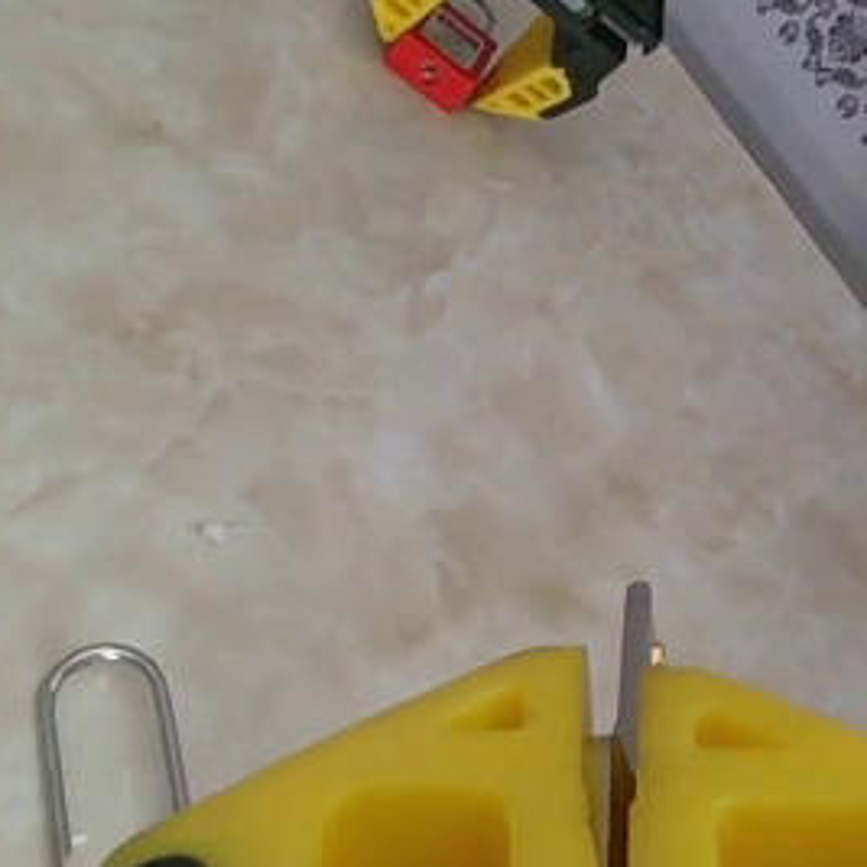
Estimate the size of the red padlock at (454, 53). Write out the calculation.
Physical span ≈ 3.8 cm
Endpoints: (418, 24), (486, 79)
Span in the image = √((486 − 418)² + (79 − 24)²) = 87 px
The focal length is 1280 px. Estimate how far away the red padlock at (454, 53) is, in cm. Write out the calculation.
Distance from the camera = focal length × physical span / span in the image = 1280 × 3.8 / 87 = 55.9 cm
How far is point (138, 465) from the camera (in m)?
0.36
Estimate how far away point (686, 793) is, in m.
0.07
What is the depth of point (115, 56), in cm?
45.1
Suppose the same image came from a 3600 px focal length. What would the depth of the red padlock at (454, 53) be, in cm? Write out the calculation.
Distance from the camera = focal length × physical span / span in the image = 3600 × 3.8 / 87 = 157.2 cm
